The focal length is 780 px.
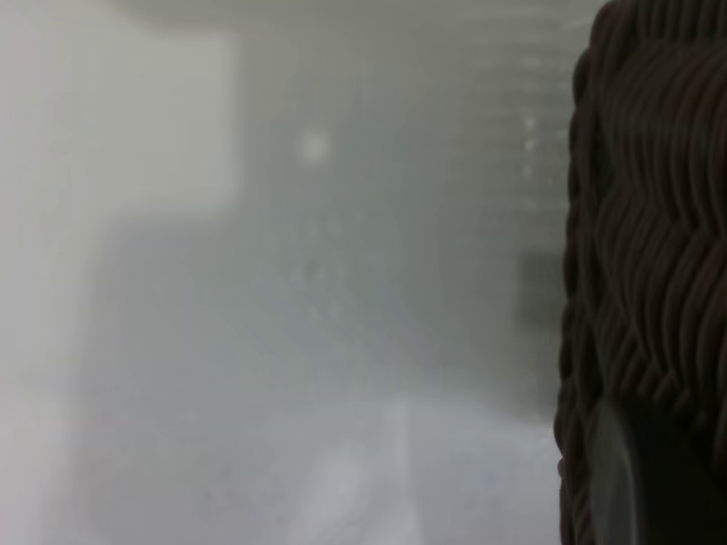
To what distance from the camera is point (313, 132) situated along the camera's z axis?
0.664 feet

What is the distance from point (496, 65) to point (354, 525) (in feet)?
0.447

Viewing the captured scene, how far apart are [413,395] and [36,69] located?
0.129 m

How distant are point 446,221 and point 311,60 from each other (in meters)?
0.055

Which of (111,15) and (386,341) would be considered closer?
(111,15)

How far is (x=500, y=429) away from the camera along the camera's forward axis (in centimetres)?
23.0

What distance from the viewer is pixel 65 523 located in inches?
8.57

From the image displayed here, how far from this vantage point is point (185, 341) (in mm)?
211

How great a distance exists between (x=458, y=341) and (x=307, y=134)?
0.072 metres

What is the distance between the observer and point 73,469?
0.214 m

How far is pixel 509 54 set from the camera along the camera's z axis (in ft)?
0.671

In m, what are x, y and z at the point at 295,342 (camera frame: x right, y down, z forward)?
(-0.019, 0.019, 0.215)

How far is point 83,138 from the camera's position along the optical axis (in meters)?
0.195

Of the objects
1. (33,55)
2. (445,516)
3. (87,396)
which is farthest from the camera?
(445,516)

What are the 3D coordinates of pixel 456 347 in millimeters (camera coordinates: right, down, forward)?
(27, 22, 222)

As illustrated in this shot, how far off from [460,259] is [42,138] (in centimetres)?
11.1

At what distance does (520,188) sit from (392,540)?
110 mm

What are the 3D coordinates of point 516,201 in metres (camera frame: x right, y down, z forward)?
(0.042, -0.020, 0.214)

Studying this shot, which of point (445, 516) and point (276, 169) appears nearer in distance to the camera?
point (276, 169)

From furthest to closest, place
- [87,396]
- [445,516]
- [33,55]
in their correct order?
[445,516], [87,396], [33,55]

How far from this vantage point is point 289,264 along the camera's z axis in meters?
0.210

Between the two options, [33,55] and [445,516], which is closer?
[33,55]

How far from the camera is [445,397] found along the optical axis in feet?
0.738
